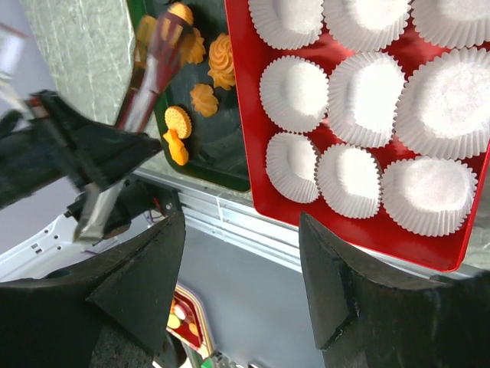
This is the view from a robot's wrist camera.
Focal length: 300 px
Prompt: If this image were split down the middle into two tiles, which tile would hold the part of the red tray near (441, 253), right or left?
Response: right

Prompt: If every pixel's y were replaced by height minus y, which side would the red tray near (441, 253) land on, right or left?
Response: right

